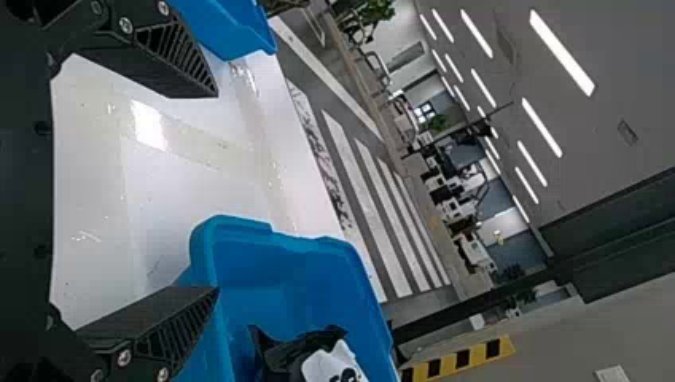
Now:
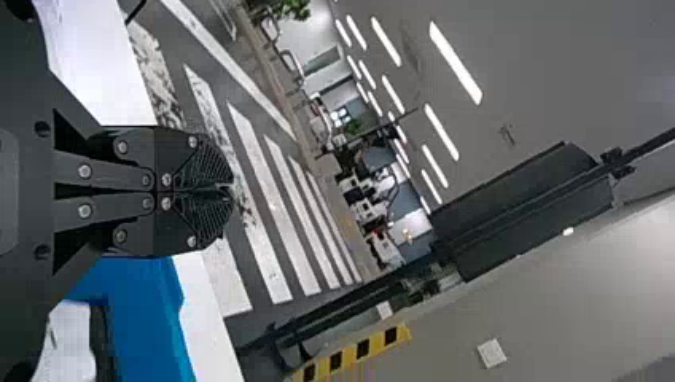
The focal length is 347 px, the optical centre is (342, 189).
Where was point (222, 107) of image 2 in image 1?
[317, 115]
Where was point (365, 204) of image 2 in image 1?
[452, 203]
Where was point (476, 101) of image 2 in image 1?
[587, 92]
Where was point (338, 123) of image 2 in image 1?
[422, 119]
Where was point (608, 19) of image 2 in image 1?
out of view
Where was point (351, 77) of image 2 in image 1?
[435, 71]
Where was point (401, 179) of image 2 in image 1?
[491, 176]
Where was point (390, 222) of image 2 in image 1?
[478, 221]
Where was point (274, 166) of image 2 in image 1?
[364, 167]
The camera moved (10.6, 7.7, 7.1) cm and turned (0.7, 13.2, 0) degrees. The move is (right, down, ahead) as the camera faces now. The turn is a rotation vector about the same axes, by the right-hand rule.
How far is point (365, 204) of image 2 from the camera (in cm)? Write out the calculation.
Match in image 1: (452, 203)
Lens distortion: small
With the camera's turn undone = (452, 203) rotated by (-0.7, -13.2, 0) degrees = (369, 207)
Parallax in x = 369 − 365 = 4 px, too small to triangulate
Estimated depth ≈ 941.0 cm
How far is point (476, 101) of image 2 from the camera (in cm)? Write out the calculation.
Match in image 1: (587, 92)
Lens distortion: small
With the camera's turn undone = (587, 92) rotated by (-0.7, -13.2, 0) degrees = (482, 108)
Parallax in y = 108 − 101 = 7 px, too small to triangulate
Estimated depth ≈ 441.0 cm
